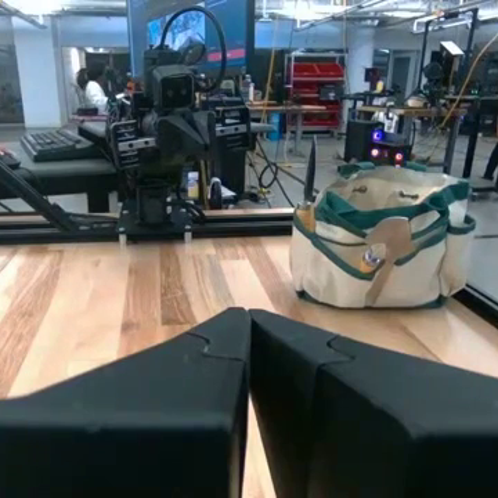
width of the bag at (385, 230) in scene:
20 cm
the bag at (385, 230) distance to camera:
45 cm
